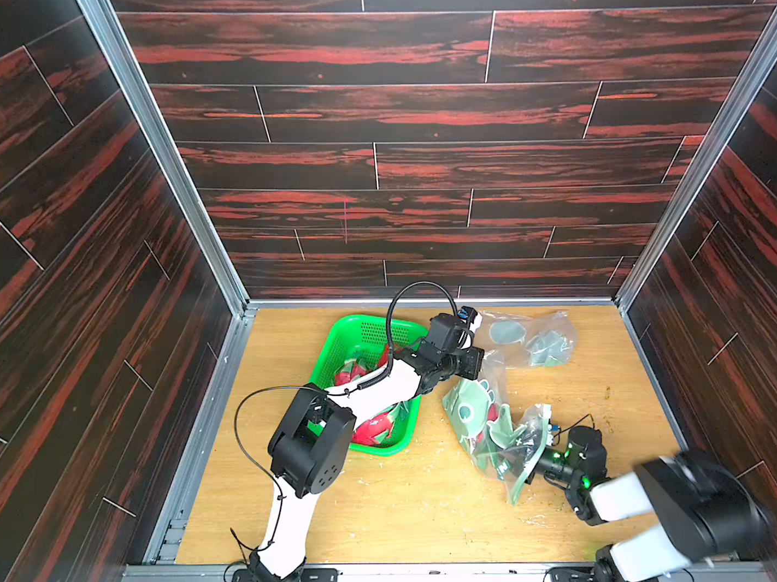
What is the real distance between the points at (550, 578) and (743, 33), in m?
1.074
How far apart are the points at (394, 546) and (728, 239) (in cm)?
94.3
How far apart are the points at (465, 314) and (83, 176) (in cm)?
71.8
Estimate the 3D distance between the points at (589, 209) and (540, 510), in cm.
73.1
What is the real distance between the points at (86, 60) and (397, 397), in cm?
80.9
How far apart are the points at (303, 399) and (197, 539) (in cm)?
52.3
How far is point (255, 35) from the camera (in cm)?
72.2
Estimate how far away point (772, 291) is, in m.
0.737
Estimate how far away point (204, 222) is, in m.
1.020
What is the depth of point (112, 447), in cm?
74.0
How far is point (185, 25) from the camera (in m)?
0.718
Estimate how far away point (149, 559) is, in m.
0.835
